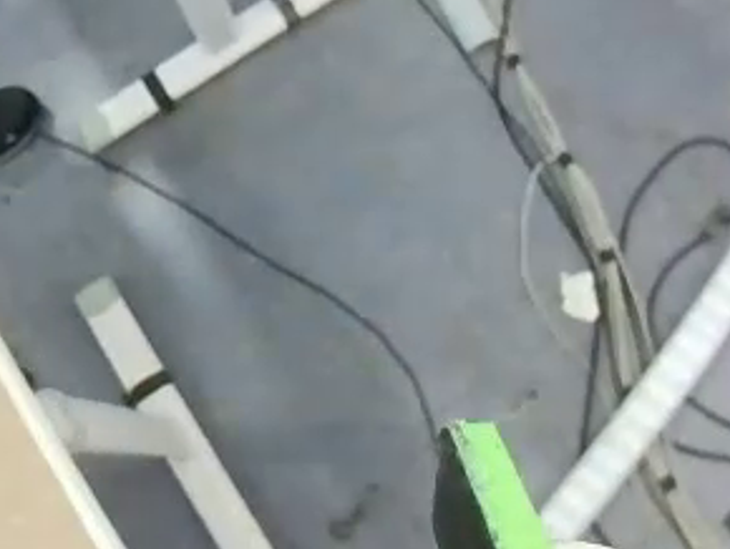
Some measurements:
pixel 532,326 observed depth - 121 cm
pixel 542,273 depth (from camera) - 123 cm
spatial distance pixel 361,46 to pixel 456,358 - 47 cm
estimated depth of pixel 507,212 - 125 cm
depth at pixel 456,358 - 121 cm
